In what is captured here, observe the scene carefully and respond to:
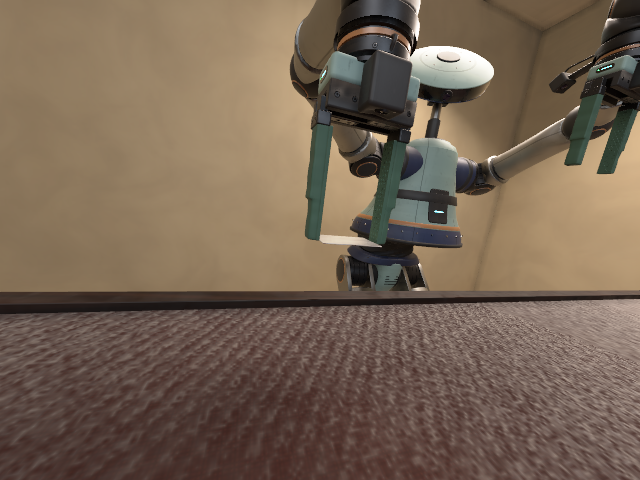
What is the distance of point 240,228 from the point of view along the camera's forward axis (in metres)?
1.630

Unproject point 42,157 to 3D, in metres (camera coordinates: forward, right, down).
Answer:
(1.255, -1.544, -0.459)

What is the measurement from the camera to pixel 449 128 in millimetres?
1938

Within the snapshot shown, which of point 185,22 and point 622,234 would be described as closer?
point 185,22

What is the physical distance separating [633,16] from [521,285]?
2.286 metres

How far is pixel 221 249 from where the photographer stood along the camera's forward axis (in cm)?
162.4

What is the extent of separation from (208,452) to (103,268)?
1861 millimetres

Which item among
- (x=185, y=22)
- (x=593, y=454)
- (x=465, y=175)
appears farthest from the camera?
(x=185, y=22)

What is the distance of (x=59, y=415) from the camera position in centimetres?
14.7

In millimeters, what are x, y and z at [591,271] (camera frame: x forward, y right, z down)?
(1614, 1944, 226)

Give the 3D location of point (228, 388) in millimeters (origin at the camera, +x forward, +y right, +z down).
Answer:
(182, -74, 120)

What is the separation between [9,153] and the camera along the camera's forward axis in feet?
3.985

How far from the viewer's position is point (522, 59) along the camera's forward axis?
78.64 inches

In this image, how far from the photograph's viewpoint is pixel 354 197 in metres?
1.828

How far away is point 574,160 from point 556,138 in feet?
1.143

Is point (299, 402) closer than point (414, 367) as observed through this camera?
Yes

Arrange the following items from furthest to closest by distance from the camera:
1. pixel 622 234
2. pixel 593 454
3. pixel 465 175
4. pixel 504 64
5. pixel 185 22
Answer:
1. pixel 504 64
2. pixel 622 234
3. pixel 185 22
4. pixel 465 175
5. pixel 593 454

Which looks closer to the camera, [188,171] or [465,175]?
[465,175]

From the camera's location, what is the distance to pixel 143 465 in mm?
127

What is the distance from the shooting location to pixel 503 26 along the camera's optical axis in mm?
1877

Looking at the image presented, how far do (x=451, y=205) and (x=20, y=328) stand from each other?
2.915ft

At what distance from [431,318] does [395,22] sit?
0.353 m

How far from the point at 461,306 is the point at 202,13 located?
1.948 meters
